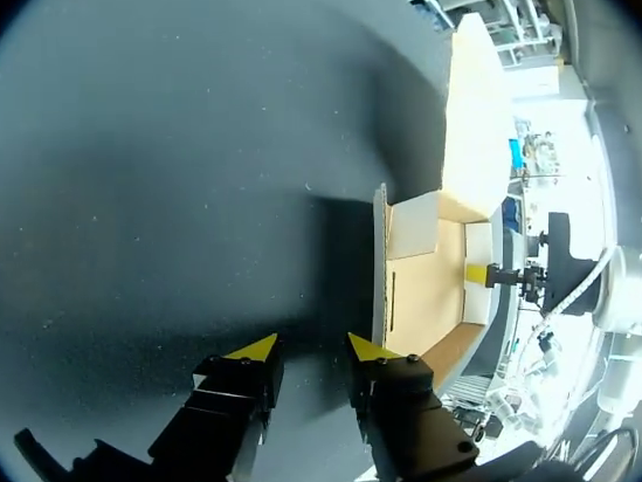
Measured point to point, the surface at x=440, y=190 and the surface at x=509, y=261 are 109.7 centimeters apart.
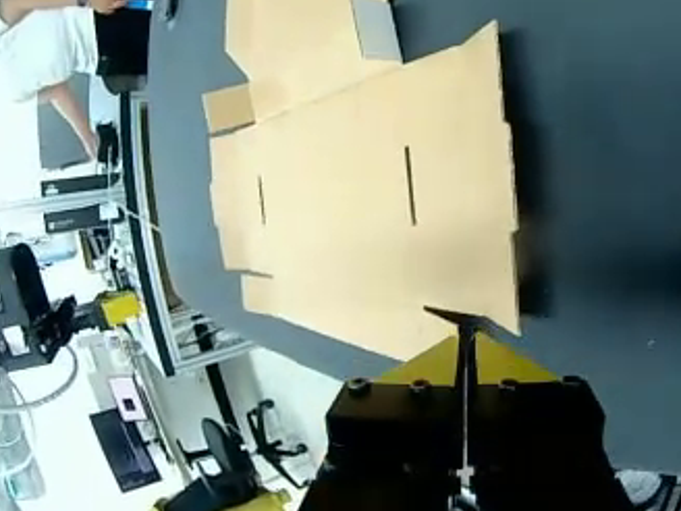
Measured point to point, the surface at x=304, y=443 and the surface at x=171, y=86 are 233.1 centimeters apart.
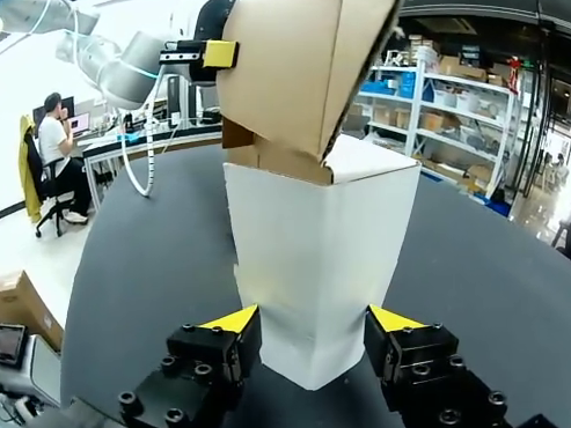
Measured point to point, the surface at x=375, y=248 and the surface at x=240, y=412 are 12.4 centimeters apart.
